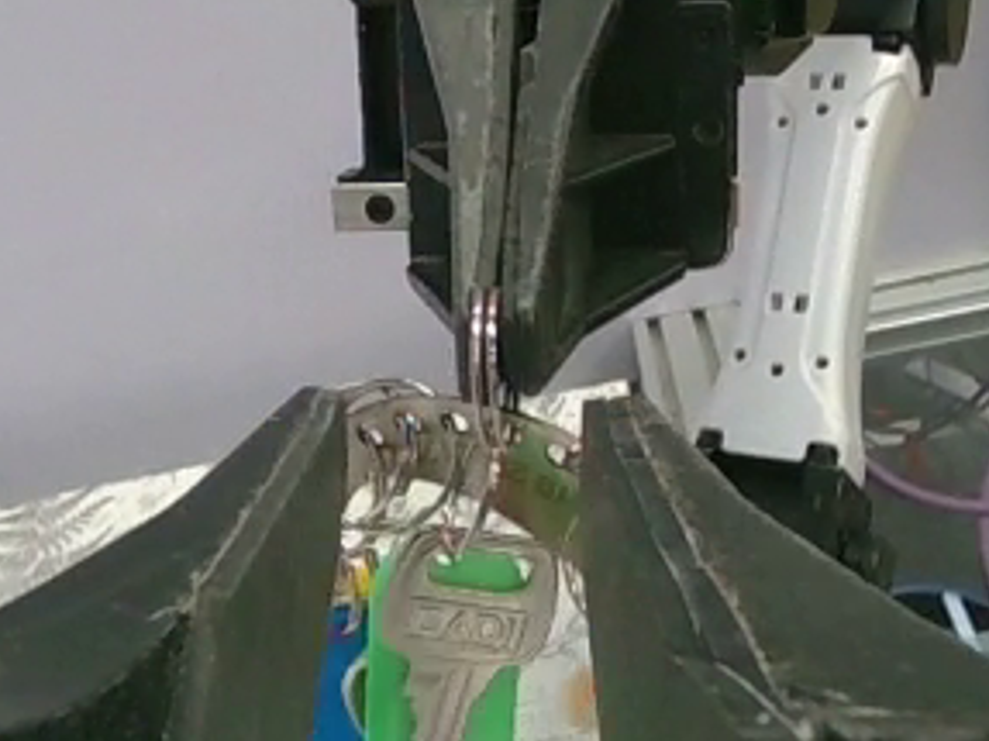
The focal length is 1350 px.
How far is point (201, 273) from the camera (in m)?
0.86
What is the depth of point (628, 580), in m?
0.11
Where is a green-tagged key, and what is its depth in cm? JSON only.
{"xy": [460, 618], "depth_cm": 16.6}
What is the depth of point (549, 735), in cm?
63.4
